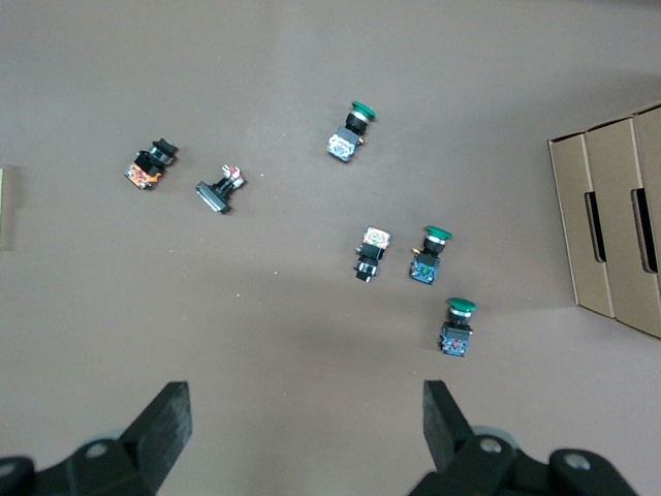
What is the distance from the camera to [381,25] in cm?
55.5

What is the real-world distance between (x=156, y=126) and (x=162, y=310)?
10.90 inches

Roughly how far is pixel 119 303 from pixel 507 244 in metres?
0.59

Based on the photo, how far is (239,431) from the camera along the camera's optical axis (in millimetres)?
627

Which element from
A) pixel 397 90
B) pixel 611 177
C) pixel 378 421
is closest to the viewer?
pixel 611 177

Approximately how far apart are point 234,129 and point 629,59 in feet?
1.82

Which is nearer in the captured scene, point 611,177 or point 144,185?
point 611,177

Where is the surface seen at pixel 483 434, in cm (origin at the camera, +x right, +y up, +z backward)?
(4.2, -5.2, -11.2)

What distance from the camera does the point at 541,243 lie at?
22.50 inches

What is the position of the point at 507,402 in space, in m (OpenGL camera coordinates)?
(0.262, -0.230, -0.596)

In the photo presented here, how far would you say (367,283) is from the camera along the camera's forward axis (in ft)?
1.94

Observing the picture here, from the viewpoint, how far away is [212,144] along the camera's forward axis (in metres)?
0.58

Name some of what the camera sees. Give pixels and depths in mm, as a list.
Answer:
- switch (152, 163): 567 mm

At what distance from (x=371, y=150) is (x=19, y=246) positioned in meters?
0.56

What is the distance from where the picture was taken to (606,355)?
58.1 centimetres

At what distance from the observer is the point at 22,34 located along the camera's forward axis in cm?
58.4

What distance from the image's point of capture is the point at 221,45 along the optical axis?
0.57m

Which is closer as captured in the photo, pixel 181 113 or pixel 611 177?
pixel 611 177
